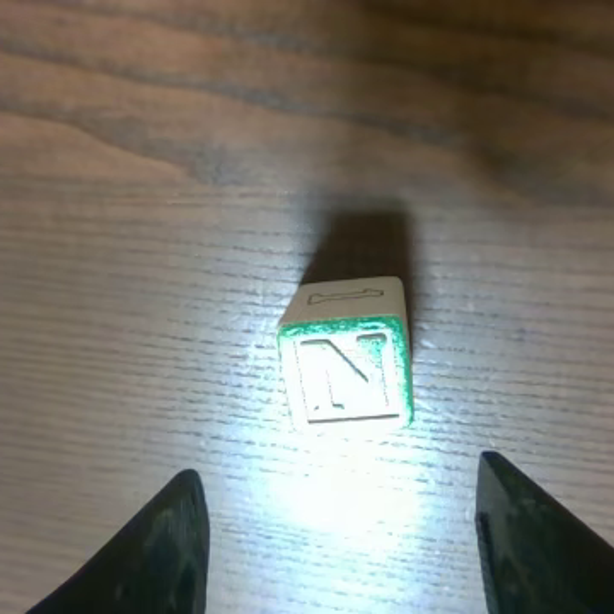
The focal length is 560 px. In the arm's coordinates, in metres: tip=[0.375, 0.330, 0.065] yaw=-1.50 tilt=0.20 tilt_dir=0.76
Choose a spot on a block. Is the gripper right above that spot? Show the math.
Block: pixel (343, 338)
Where the gripper would land: (346, 406)
Offset right in the image ≈ -0.001 m
Offset up in the image ≈ 0.018 m
Image right, in the arm's axes = (cos(yaw), sin(yaw)) = (cos(-1.50), sin(-1.50)) = (0.071, -0.997)
Image up, in the arm's axes = (-sin(yaw), cos(yaw)) = (0.997, 0.071)
Move = offset right * image right + offset up * image up = -0.001 * (0.071, -0.997) + 0.018 * (0.997, 0.071) = (0.018, 0.002) m
Target = tip + move = (0.375, 0.330) + (0.018, 0.002) = (0.393, 0.332) m
Length of the move = sqrt(0.018^2 + 0.002^2) = 0.018 m
Lined up (within 0.02 m)? 0.018 < 0.02, so yes
